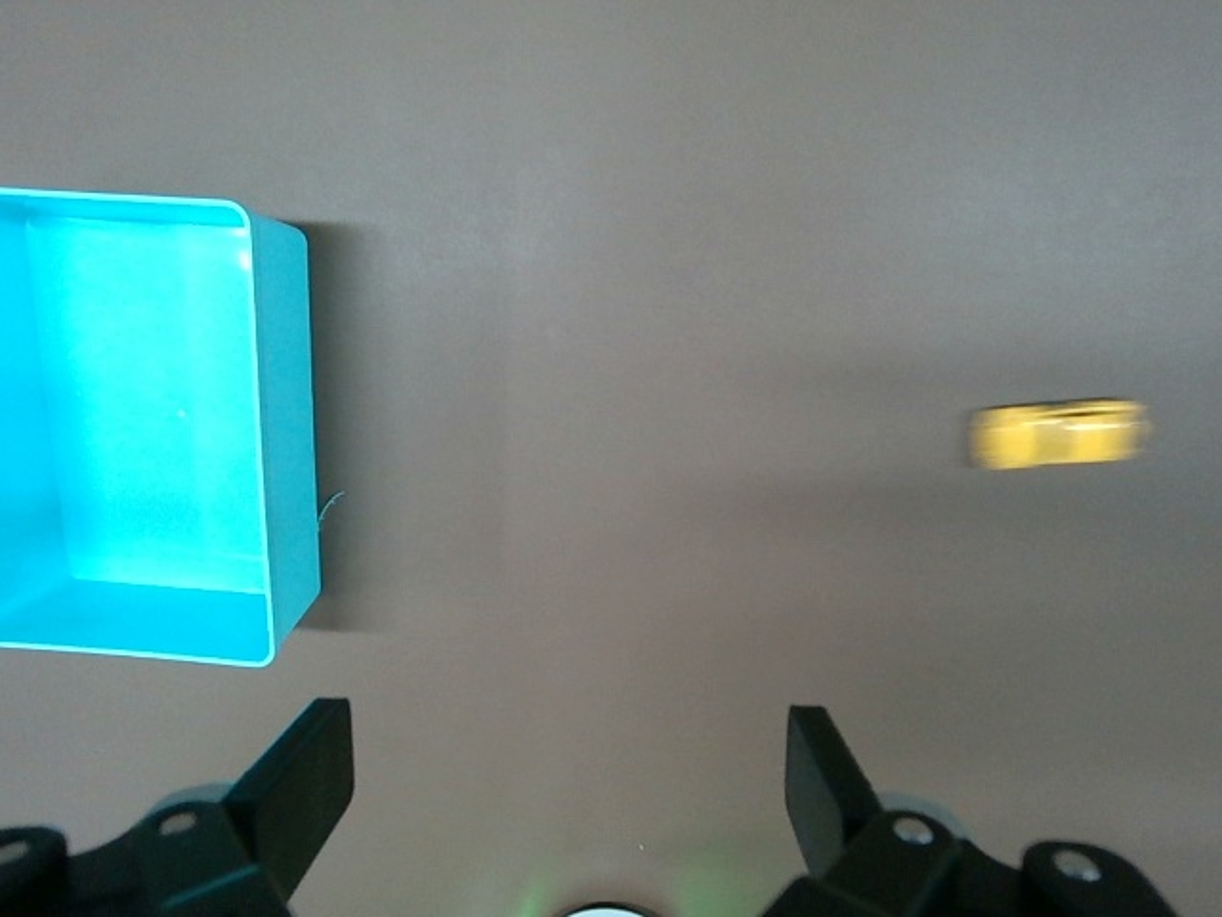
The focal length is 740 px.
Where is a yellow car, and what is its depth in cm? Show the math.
Pixel: (1100, 428)
Edge pixels: (970, 440), (1149, 426)
Apparent span = √((1149 - 970)² + (440 - 426)²) = 180 px
True span ≈ 13.5 cm
Depth = focal length · true span / apparent span = 740 · 13.5 / 180 = 55.5 cm
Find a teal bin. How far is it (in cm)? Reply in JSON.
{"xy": [159, 497], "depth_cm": 61.4}
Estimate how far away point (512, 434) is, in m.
0.586
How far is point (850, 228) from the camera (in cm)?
53.8
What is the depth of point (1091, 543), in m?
0.585
